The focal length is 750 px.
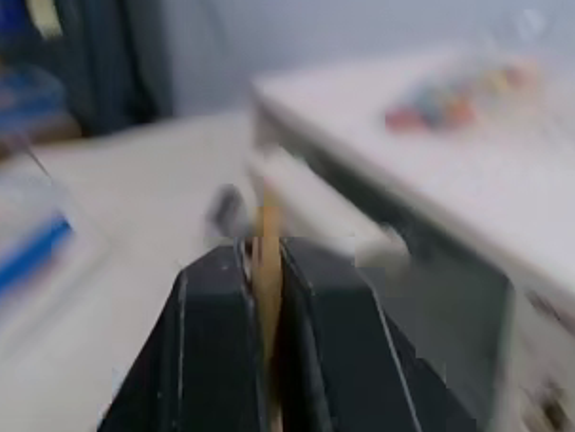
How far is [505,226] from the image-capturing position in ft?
0.929

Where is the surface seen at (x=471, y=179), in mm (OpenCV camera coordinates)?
(77, -16, 322)

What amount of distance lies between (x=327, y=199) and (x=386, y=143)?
0.040m

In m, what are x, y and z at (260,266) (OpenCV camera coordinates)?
(-0.003, 0.006, 0.086)

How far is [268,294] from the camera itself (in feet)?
0.277

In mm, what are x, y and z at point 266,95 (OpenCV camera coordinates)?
(-14, -76, 468)

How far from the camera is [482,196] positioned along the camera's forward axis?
1.005 feet

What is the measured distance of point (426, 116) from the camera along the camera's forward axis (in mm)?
386

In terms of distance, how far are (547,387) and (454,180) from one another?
0.093 meters

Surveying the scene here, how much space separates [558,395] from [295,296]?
216 millimetres

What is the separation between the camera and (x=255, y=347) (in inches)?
2.77

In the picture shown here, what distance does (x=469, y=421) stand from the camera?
2.63 inches

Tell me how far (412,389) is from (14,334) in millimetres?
568

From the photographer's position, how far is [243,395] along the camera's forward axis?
0.065 metres

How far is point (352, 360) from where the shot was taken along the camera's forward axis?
0.227 feet

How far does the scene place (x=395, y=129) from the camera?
377mm
